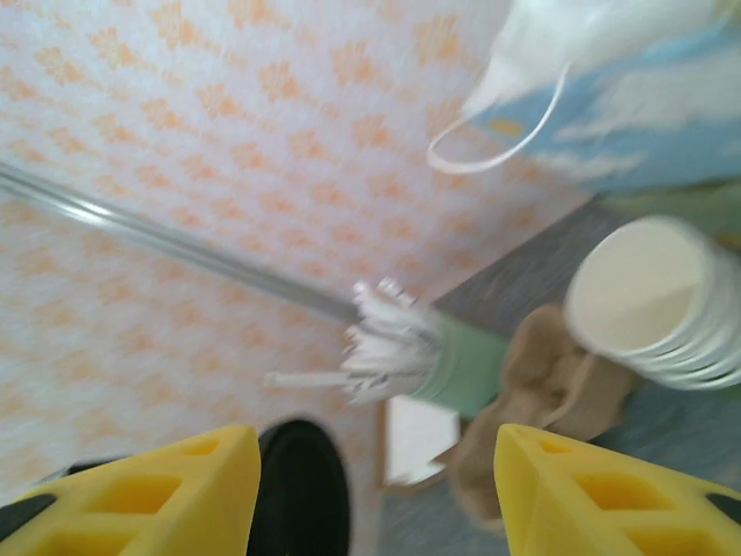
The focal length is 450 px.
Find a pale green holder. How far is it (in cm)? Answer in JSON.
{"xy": [464, 382], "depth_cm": 48.7}
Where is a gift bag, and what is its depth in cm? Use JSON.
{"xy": [616, 93], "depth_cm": 24.6}
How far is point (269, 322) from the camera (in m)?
0.880
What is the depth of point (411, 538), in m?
0.648
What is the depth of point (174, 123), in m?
0.605
